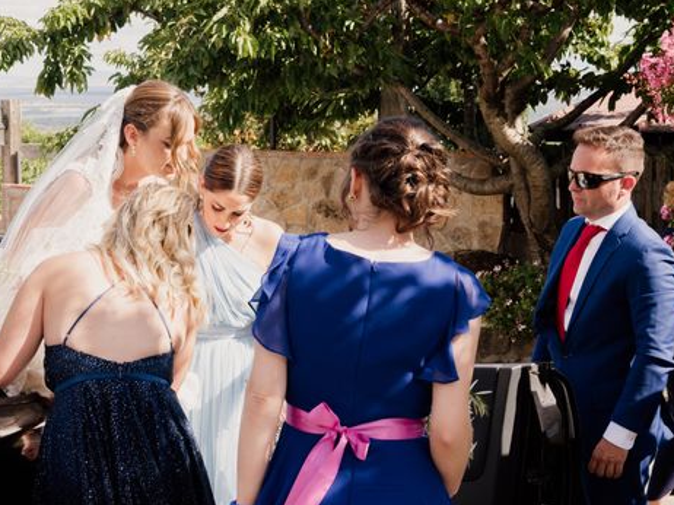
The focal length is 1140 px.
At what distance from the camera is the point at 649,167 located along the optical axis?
37.5 ft

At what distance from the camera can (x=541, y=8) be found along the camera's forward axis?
34.5 ft

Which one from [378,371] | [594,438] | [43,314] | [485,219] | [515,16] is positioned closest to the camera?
[378,371]

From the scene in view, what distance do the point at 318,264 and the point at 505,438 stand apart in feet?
4.90

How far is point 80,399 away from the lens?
3.36 meters

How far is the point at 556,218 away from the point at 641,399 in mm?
8029

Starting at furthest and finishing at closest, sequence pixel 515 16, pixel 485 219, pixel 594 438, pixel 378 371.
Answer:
1. pixel 485 219
2. pixel 515 16
3. pixel 594 438
4. pixel 378 371

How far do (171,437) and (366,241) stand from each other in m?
1.06

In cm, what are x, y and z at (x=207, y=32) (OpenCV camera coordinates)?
(-111, -189, 975)

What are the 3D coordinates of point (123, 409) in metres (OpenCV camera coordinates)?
(-0.64, 0.47, 3.41)

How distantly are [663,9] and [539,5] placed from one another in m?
1.12

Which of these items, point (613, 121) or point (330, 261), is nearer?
point (330, 261)

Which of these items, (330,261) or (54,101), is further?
(54,101)

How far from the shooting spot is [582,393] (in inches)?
163

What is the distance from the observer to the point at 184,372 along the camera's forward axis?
3697 mm

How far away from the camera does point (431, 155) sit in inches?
110

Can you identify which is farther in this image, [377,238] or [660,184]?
[660,184]

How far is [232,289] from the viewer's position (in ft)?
15.1

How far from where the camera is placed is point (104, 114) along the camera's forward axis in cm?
452

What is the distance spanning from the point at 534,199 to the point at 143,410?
8509 mm

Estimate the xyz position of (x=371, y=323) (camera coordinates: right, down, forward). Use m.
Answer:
(0.08, 0.17, 2.74)

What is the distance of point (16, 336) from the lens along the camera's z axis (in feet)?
11.0

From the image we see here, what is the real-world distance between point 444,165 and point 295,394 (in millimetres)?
684
